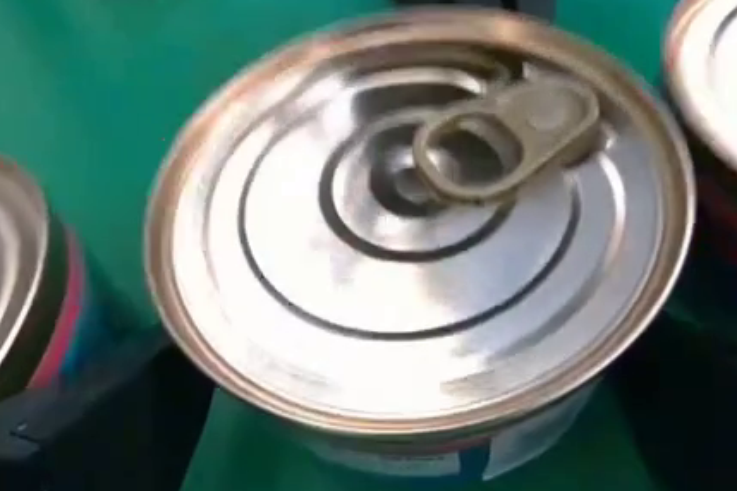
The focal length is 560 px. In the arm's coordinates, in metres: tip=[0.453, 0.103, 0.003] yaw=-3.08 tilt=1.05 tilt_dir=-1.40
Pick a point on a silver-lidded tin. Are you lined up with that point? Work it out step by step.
Silver-lidded tin: at (401, 296)
Where the gripper would land if it went straight down: (419, 326)
Error right in the image ≈ -0.001 m
Error up in the image ≈ -0.011 m (measured in the arm's xy plane; from this camera angle, the point appears above the landing spot)
Image right, in the arm's axes = (cos(yaw), sin(yaw)) = (cos(-3.08), sin(-3.08)) = (-0.998, -0.062)
Image up, in the arm's axes = (-sin(yaw), cos(yaw)) = (0.062, -0.998)
Move = error right · image right + error up · image up = -0.001 · (-0.998, -0.062) + (-0.011) · (0.062, -0.998) = (0.000, 0.011) m
Goal = tip + move = (0.453, 0.103) + (0.000, 0.011) = (0.453, 0.114) m
Length of the move = √(0.000² + 0.011²) = 0.011 m
Lined up (within 0.02 m)? 0.011 < 0.02, so yes
